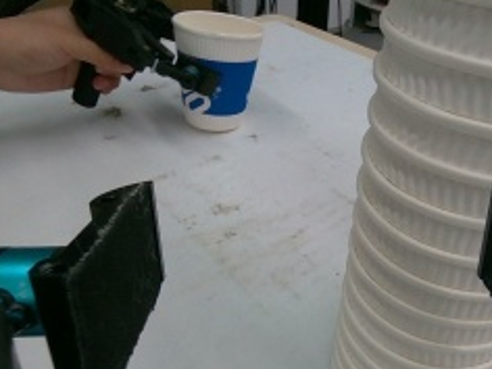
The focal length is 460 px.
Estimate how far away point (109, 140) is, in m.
0.427
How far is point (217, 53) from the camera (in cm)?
38.5
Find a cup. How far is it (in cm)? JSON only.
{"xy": [215, 36], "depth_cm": 37.5}
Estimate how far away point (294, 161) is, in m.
0.402
